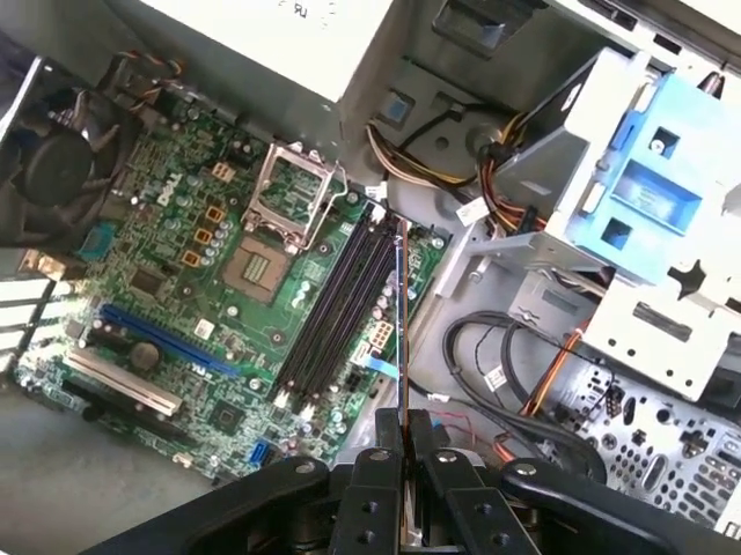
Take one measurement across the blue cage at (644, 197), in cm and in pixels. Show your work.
Actual span ≈ 8.3 cm
Opposite edges: (607, 262), (705, 94)
Span in pixels = √((705 − 607)² + (262 − 94)²) = 194 px
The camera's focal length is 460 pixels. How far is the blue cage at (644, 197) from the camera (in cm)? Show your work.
Distance = focal length × actual span ÷ span in pixels = 460 × 8.3 ÷ 194 = 19.7 cm
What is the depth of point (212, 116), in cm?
33.4
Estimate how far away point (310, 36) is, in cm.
19.6
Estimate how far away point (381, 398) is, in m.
0.360
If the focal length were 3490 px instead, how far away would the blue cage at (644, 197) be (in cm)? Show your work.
Distance = focal length × actual span ÷ span in pixels = 3490 × 8.3 ÷ 194 = 149.3 cm
